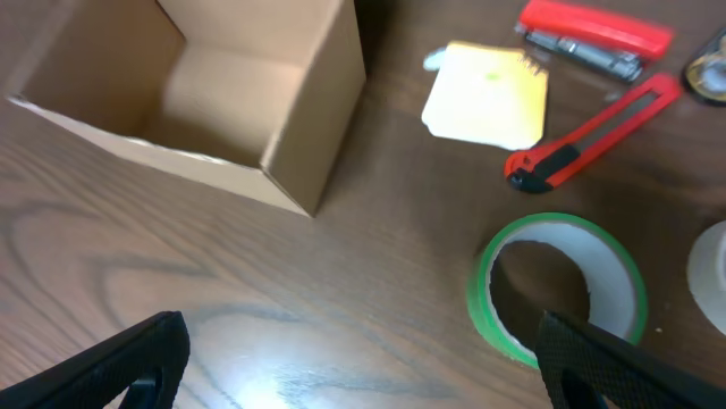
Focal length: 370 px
**From the camera's perspective, is 'to the right of the off-white adhesive tape roll at <707, 259>' a wrong description of where the green tape roll at <575, 236> is?
[a] no
[b] yes**
[b]

**If I want to set a napkin beside the green tape roll at <575, 236> on the side facing the off-white adhesive tape roll at <707, 259>, which side of the green tape roll at <575, 236> is that in the image, left or right?
[a] right
[b] left**
[a]

**With the camera's leftward direction counted as positive, is the sideways correction the gripper needs to line up with the red stapler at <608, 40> negative or positive?
[a] negative
[b] positive**
[a]

**Cropping away the upper part of the picture bit by bit, which of the red stapler or the off-white adhesive tape roll at <707, 259> is the last to remain?
[a] the off-white adhesive tape roll
[b] the red stapler**
[a]

**Treating the picture as a map oriented with north at the top, which is further south: the off-white adhesive tape roll at <707, 259> or the red stapler?
[a] the red stapler
[b] the off-white adhesive tape roll**
[b]

**Should a stitched panorama frame go on the left or right edge to reveal more space on the red stapler's side of the gripper?
[a] right
[b] left**
[a]

